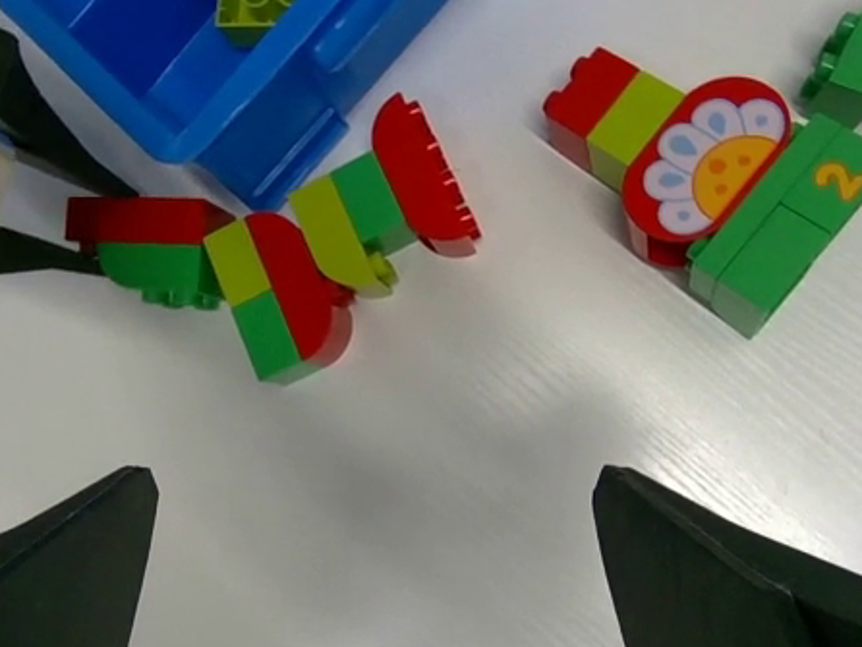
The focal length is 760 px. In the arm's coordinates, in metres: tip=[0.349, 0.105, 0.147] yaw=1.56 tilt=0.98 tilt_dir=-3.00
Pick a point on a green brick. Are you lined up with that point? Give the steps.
Green brick: at (646, 105)
Where the gripper would land if lowered vertically: (464, 472)
Gap right in the image ≈ 0.071 m
Gap up in the image ≈ 0.130 m
Image right, in the arm's axes = (cos(yaw), sin(yaw)) = (cos(1.56), sin(1.56)) = (0.011, 1.000)
Image up, in the arm's axes = (-sin(yaw), cos(yaw)) = (-1.000, 0.011)
Move = gap right × image right + gap up × image up = 0.071 × (0.011, 1.000) + 0.130 × (-1.000, 0.011) = (-0.129, 0.072) m
Target = tip + move = (0.349, 0.105) + (-0.129, 0.072) = (0.220, 0.177) m
Length of the move = √((-0.129)² + 0.072²) = 0.148 m
Lined up (within 0.02 m)? 0.148 ≥ 0.02, so no
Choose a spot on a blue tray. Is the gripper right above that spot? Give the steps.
Blue tray: at (109, 10)
Where the gripper would land if lowered vertically: (464, 472)
Gap right in the image ≈ -0.131 m
Gap up in the image ≈ 0.181 m
Image right, in the arm's axes = (cos(yaw), sin(yaw)) = (cos(1.56), sin(1.56)) = (0.011, 1.000)
Image up, in the arm's axes = (-sin(yaw), cos(yaw)) = (-1.000, 0.011)
Move = gap right × image right + gap up × image up = -0.131 × (0.011, 1.000) + 0.181 × (-1.000, 0.011) = (-0.182, -0.129) m
Target = tip + move = (0.349, 0.105) + (-0.182, -0.129) = (0.167, -0.024) m
Length of the move = √((-0.182)² + (-0.129)²) = 0.223 m
Lined up (within 0.02 m)? 0.223 ≥ 0.02, so no
